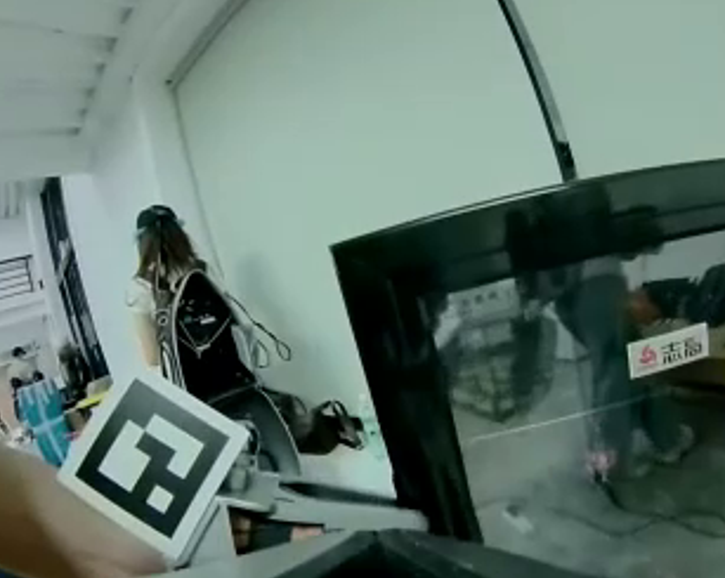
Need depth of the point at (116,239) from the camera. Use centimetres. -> about 230.4 centimetres
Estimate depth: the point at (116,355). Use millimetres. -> about 2876 millimetres
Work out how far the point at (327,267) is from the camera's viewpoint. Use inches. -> about 57.6 inches
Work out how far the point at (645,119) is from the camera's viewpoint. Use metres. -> about 0.748 metres
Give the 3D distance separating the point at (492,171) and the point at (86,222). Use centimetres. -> about 332.4 centimetres
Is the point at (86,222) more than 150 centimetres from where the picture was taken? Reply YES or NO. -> YES
